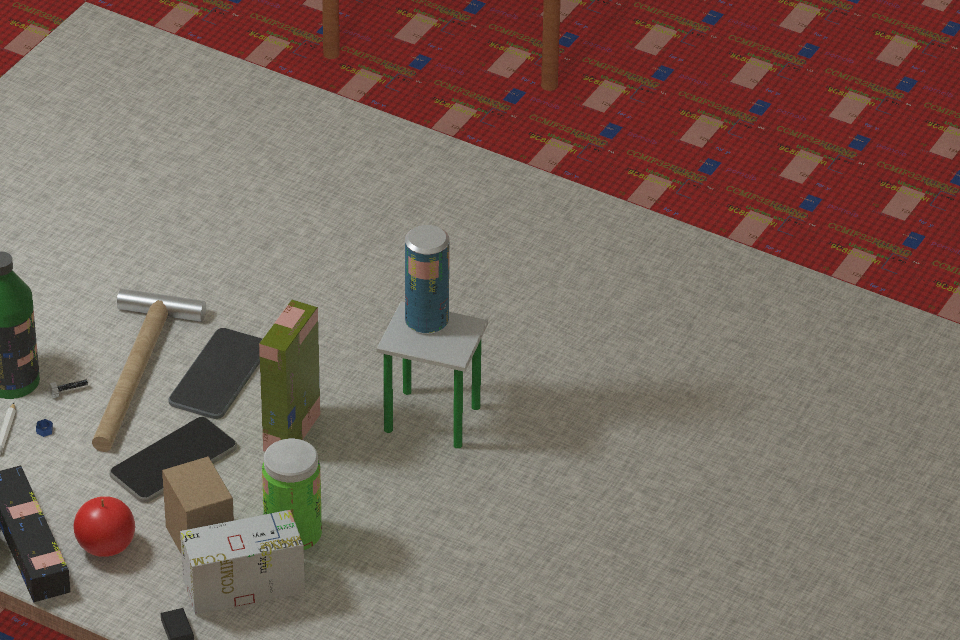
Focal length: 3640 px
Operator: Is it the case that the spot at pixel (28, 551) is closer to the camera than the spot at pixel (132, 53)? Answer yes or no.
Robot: Yes.
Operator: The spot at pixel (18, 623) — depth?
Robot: It's about 5.20m away.
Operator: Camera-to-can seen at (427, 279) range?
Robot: Its depth is about 4.33m.
